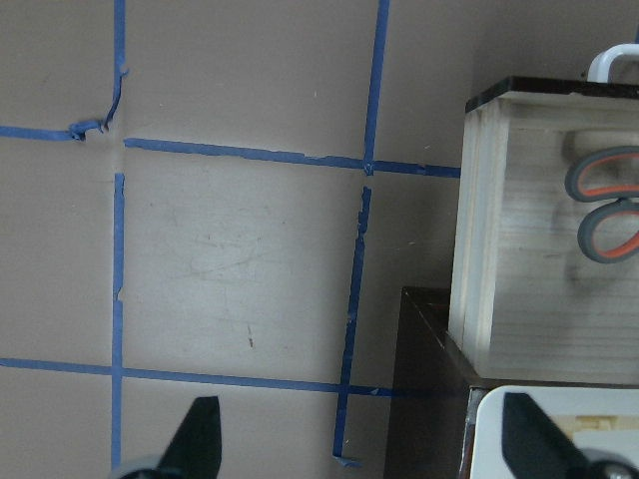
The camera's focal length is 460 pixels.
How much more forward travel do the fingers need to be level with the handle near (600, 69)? 21.6cm
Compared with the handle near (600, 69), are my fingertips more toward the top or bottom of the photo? bottom
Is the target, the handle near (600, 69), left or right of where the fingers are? right
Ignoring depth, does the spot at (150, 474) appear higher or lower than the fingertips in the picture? lower
